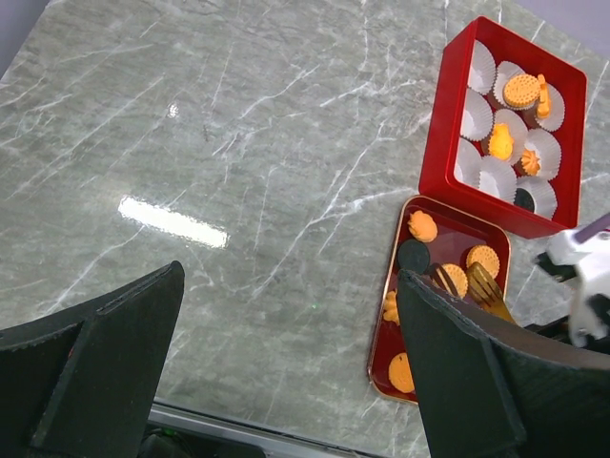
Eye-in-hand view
Input: The tray seen at (439,183): how wide? Tell me briefly.
Output: Roughly 215 millimeters.
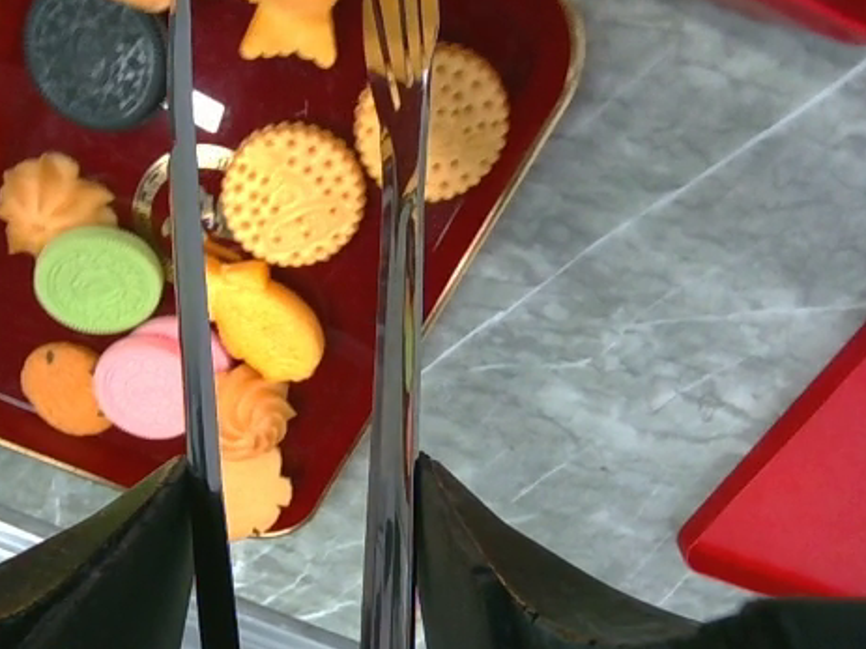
Input: The round golden cookie seen at (292,189): how wide? Tell me briefly.
Output: Roughly 47 millimeters.
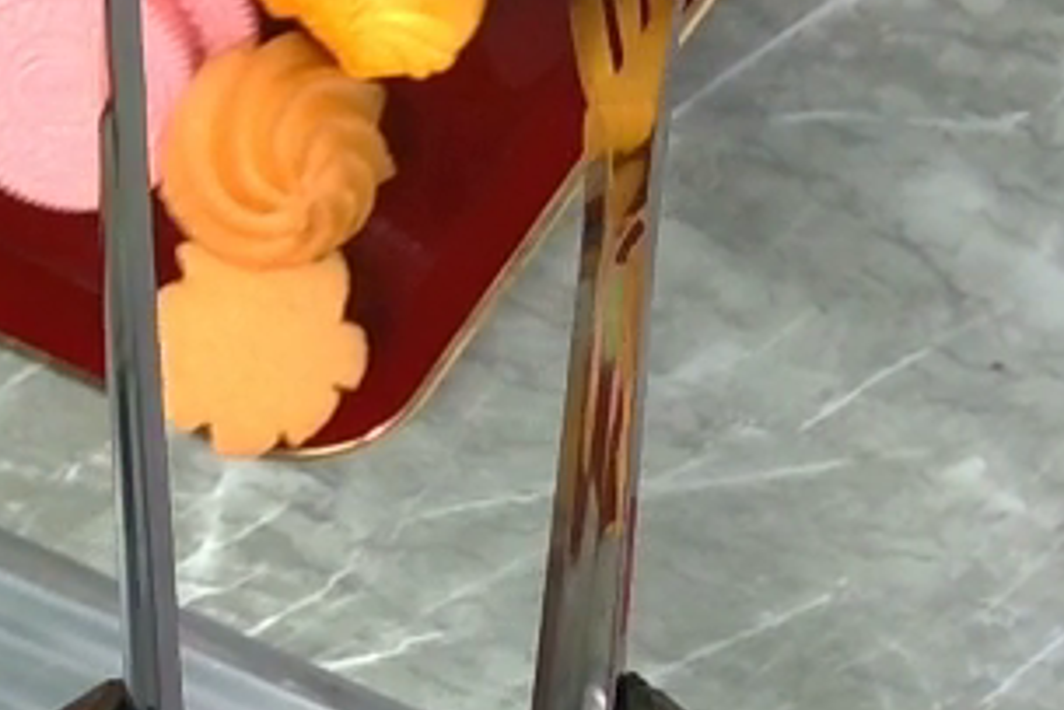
Input: The orange flower cookie seen at (278,159): how wide? Tell me briefly.
Output: Roughly 38 millimeters.
